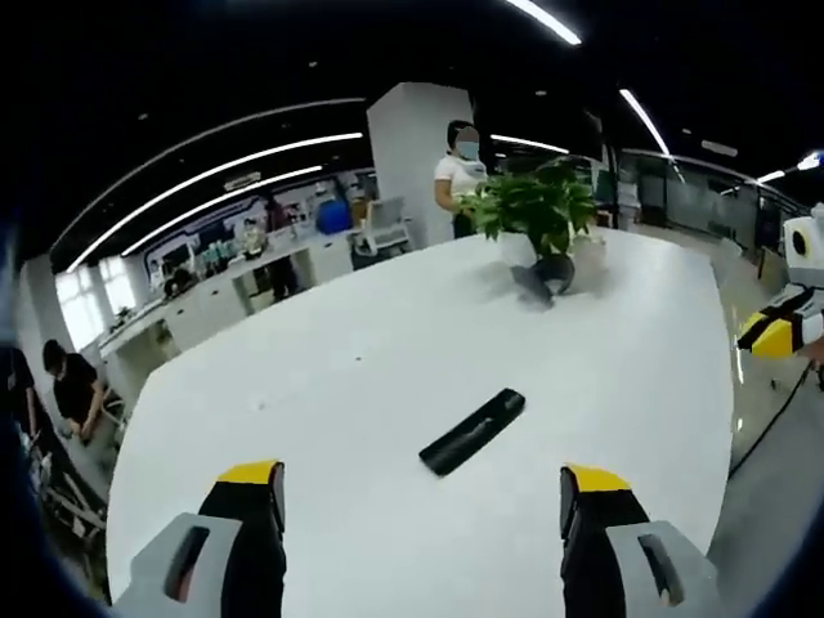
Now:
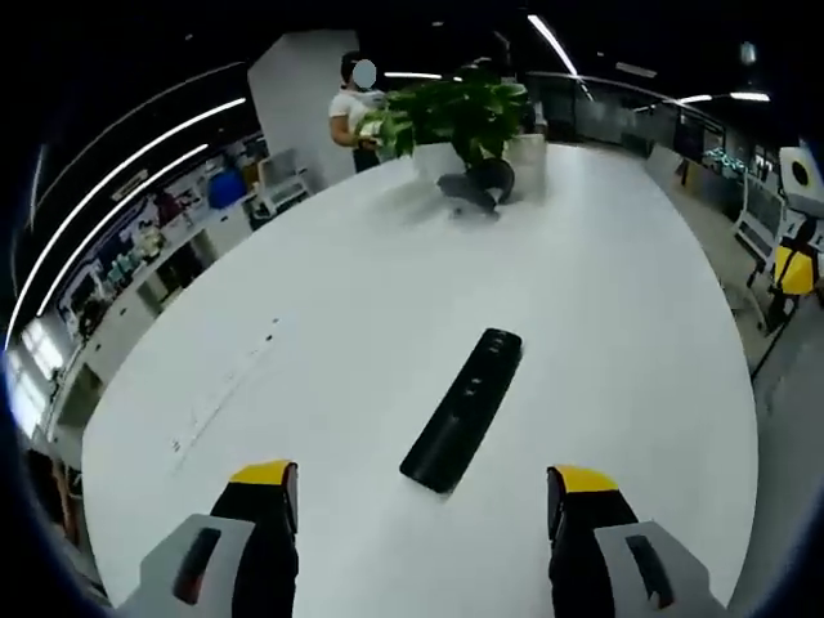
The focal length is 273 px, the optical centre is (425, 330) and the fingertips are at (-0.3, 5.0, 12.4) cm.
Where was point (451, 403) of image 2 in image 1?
[468, 426]
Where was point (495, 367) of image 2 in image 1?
[502, 413]
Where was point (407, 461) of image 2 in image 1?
[426, 450]
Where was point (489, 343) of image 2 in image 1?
[504, 398]
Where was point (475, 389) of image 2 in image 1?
[486, 423]
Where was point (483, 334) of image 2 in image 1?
[503, 391]
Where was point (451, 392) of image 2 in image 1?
[468, 419]
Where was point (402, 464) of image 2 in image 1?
[422, 451]
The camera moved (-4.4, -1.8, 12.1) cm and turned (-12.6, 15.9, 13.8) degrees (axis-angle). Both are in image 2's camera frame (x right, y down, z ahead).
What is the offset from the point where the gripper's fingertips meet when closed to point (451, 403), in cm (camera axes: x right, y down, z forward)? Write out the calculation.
Match in image 1: (468, 426)
Lens distortion: too large to triangulate
Depth by eye ≈ 20.9 cm
Right of the camera ≈ 2.1 cm
Down from the camera ≈ 5.8 cm
From the fingertips = (right, down, depth) - fingertips = (2.1, 5.8, 20.9) - (-0.3, 5.0, 12.4) = (2.4, 0.8, 8.5) cm
If I closed now, would that point be between the fingertips? no
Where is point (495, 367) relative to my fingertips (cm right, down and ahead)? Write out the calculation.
Match in image 1: (502, 413)
Lens distortion: too large to triangulate
Depth by eye ≈ 22.5 cm
Right of the camera ≈ 5.9 cm
Down from the camera ≈ 3.2 cm
From the fingertips = (right, down, depth) - fingertips = (5.9, 3.2, 22.5) - (-0.3, 5.0, 12.4) = (6.2, -1.8, 10.1) cm
If I closed now, would that point be between the fingertips? no
